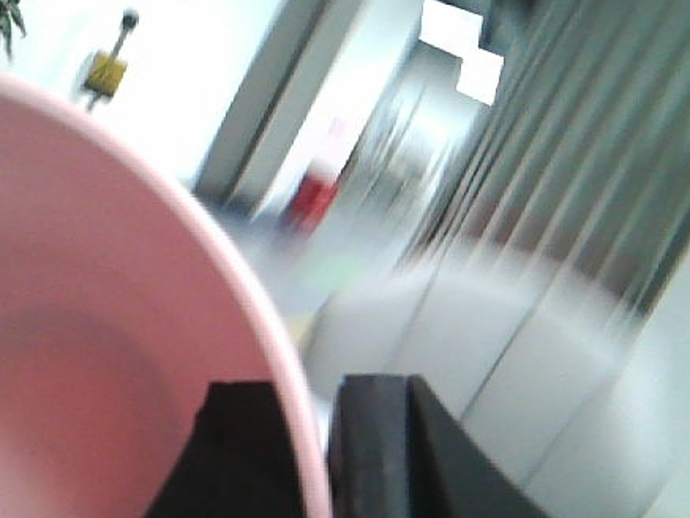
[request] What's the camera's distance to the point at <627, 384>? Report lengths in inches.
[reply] 40.6 in
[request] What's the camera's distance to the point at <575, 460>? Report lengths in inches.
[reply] 40.2 in
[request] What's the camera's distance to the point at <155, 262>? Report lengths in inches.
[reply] 5.0 in
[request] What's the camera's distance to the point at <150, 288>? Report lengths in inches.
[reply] 5.2 in
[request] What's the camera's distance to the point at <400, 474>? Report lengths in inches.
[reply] 3.7 in
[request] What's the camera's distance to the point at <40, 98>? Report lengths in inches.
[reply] 4.1 in
